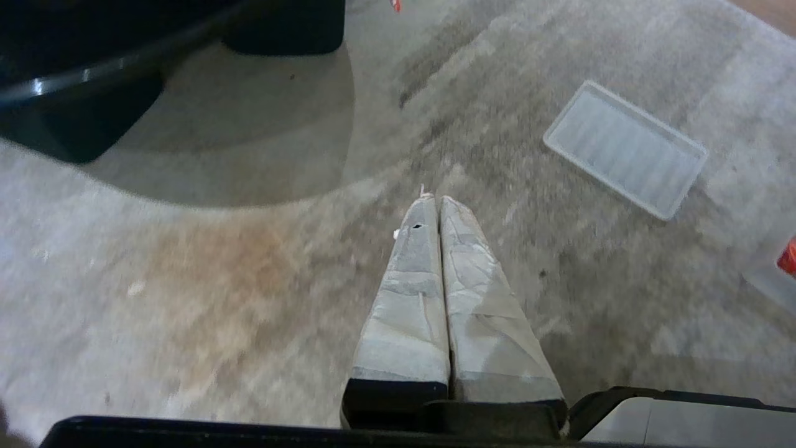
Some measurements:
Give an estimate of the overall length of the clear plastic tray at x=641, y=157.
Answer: I make the clear plastic tray at x=641, y=157 about 27.0 cm.
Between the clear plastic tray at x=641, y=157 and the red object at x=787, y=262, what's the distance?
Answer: I'd say 27.8 cm.
